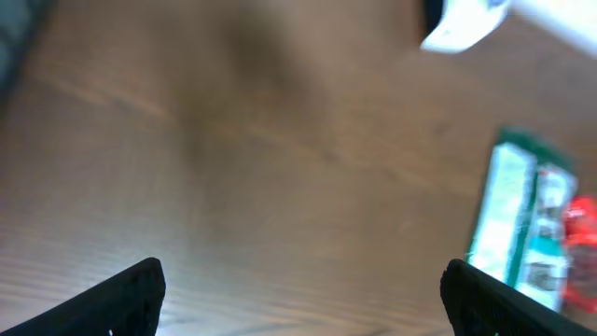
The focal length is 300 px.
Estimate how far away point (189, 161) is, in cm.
30.4
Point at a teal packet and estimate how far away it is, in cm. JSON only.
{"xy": [517, 251], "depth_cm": 40.9}
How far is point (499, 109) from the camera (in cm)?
47.3
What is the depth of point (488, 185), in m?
0.437
